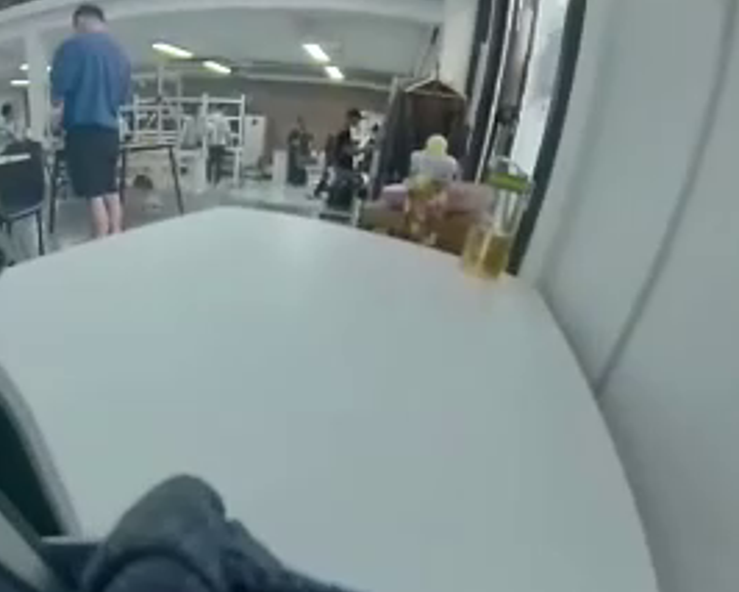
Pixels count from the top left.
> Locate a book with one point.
Not visible
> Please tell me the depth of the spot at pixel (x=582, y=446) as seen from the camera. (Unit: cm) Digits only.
32.9
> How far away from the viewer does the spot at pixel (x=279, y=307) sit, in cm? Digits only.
40.4
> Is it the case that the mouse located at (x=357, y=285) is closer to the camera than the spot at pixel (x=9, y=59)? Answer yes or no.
Mouse not found
